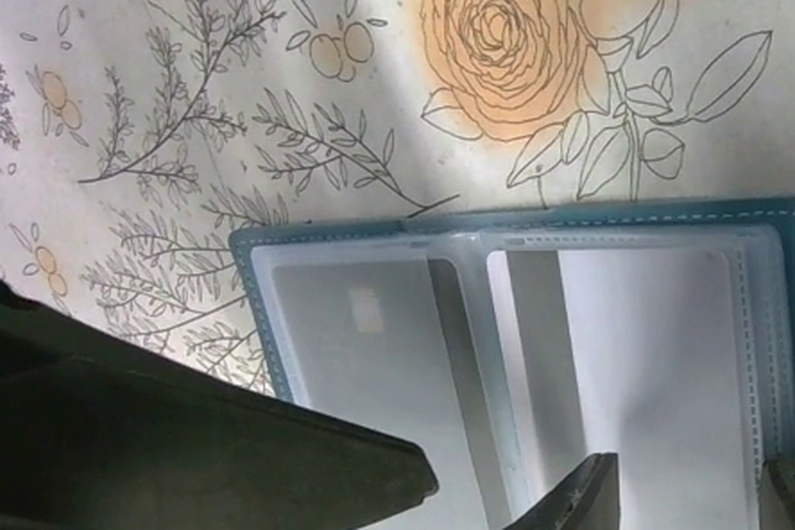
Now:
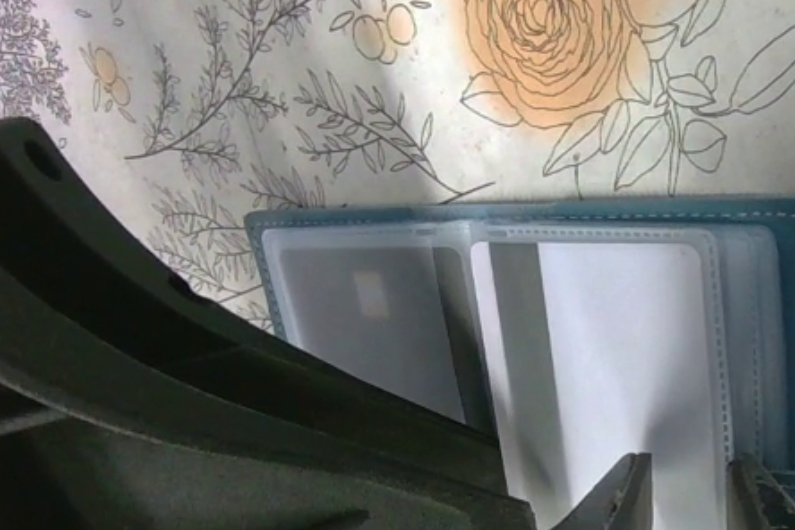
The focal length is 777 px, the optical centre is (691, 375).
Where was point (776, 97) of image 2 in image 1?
[730, 105]
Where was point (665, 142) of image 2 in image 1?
[625, 151]
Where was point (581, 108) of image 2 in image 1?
[541, 120]
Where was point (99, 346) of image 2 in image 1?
moved
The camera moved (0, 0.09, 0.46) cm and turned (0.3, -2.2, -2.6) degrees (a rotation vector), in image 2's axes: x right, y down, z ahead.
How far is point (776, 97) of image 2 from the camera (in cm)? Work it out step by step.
Match in image 1: (730, 105)
Lens distortion: small
With the camera's turn undone = (730, 105) rotated by (-0.3, 2.2, 2.6) degrees = (772, 111)
Shift in y = 111 - 97 = 14 px
Pixels from centre = 111 - 375 = -264 px
Depth = (focal length * move down - pixels from centre * move ahead) / shift = (777 * 0.09 - (-264) * 0.46) / 14 = (69.93 - (-121.44)) / 14 = 191.37 / 14 = 13.7 cm
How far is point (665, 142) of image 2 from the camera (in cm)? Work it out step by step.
Match in image 1: (625, 151)
Lens distortion: small
With the camera's turn undone = (625, 151) rotated by (-0.3, 2.2, 2.6) degrees = (665, 154)
Shift in y = 154 - 142 = 12 px
Pixels from centre = 154 - 375 = -221 px
Depth = (focal length * move down - pixels from centre * move ahead) / shift = (777 * 0.09 - (-221) * 0.46) / 12 = (69.93 - (-101.66)) / 12 = 171.59 / 12 = 14.3 cm
